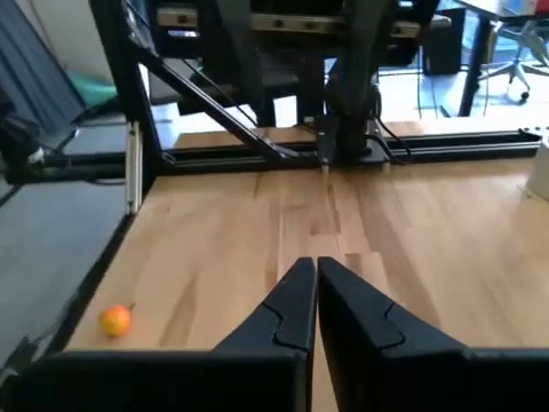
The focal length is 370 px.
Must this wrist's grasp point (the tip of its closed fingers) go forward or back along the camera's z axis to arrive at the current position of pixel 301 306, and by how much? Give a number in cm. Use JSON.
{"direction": "back", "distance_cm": 3.6}

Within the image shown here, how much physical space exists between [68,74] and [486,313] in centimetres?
359.6

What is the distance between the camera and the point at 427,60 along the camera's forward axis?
3219 millimetres

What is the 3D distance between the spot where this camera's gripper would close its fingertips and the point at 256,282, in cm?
36.0

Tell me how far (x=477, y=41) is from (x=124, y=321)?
2.58 metres

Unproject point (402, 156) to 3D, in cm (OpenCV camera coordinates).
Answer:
(22.8, -8.9, 65.2)

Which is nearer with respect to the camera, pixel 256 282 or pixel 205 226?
pixel 256 282

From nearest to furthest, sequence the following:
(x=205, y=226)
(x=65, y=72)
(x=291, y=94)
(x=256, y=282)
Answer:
(x=256, y=282) < (x=205, y=226) < (x=291, y=94) < (x=65, y=72)

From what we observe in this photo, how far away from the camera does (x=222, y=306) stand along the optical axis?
17.06 inches

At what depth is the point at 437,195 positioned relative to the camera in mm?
574

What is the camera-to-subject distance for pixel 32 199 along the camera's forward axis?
89.74 inches

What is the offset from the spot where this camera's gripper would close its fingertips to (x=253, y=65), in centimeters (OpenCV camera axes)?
(-2.5, -9.5, 9.4)

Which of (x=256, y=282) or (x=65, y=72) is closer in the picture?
(x=256, y=282)

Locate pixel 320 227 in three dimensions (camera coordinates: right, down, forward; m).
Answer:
(0.068, 0.030, 0.535)

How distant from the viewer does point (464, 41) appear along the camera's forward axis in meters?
3.15

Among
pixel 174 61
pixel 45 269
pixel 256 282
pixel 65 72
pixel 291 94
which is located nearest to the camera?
pixel 256 282

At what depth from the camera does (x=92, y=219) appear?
2.06 meters

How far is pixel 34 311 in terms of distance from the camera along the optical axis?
1519mm

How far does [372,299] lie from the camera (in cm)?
7.5

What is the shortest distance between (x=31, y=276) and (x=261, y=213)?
1.60 meters

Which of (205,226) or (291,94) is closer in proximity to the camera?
(205,226)

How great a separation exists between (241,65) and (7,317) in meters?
1.76

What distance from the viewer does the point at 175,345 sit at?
0.40 meters

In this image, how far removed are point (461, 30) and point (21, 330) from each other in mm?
3611

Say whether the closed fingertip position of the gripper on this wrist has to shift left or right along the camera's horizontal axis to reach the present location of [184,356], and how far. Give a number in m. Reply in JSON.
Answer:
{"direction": "left", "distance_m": 0.022}

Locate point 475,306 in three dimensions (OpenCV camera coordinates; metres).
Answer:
(0.223, 0.111, 0.401)

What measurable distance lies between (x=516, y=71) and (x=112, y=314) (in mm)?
3707
